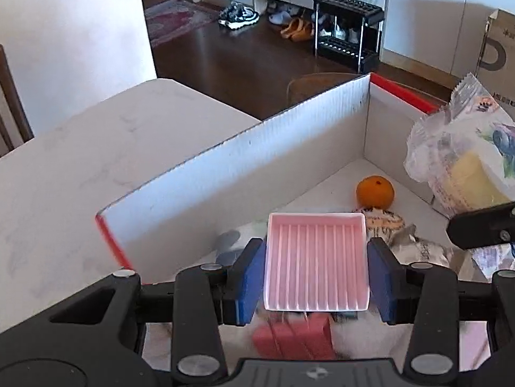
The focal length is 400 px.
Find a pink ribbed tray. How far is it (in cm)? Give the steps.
Position in the image: (315, 253)
Edges: (316, 213), (316, 311)
Span in pixels = 311 - 213 = 98 px
Actual span ~ 3.2 cm
Distance from the camera = focal length * actual span / span in pixels = 400 * 3.2 / 98 = 13.1 cm
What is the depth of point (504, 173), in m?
0.141
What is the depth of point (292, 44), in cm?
232.3
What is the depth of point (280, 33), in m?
2.432
